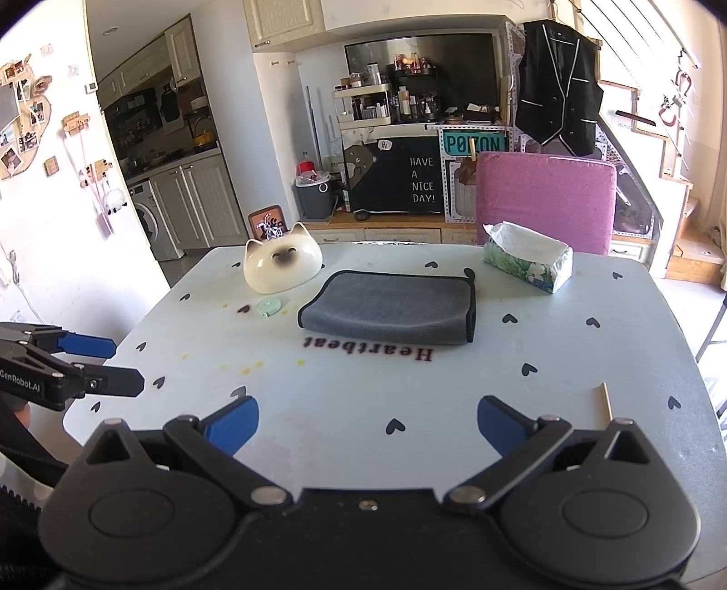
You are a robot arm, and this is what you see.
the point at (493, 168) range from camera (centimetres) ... 144.9
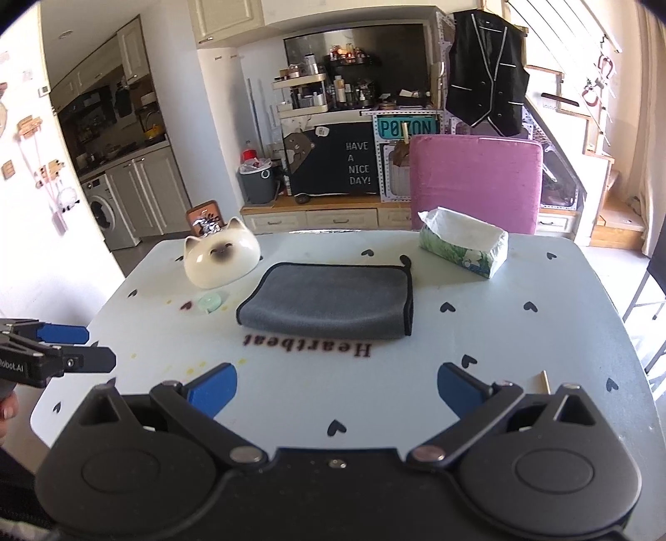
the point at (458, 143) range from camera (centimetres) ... 137.5
